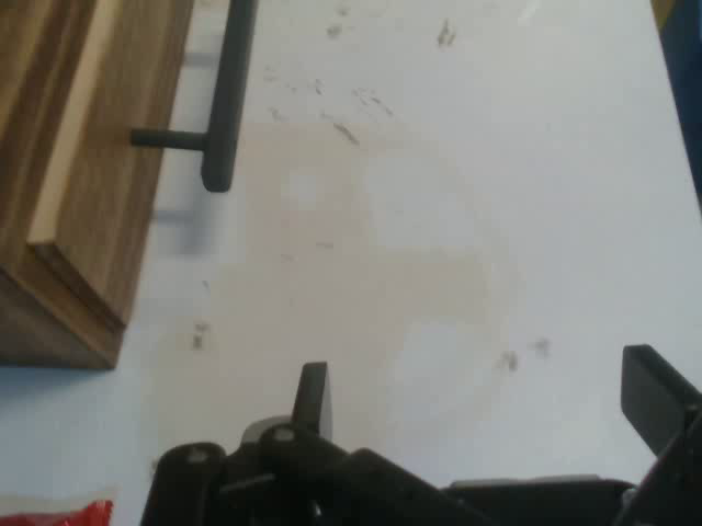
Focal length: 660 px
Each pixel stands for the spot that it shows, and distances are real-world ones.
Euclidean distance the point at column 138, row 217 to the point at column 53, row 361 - 0.092 metres
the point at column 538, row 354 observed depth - 0.377 metres
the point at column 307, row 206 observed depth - 0.421 metres
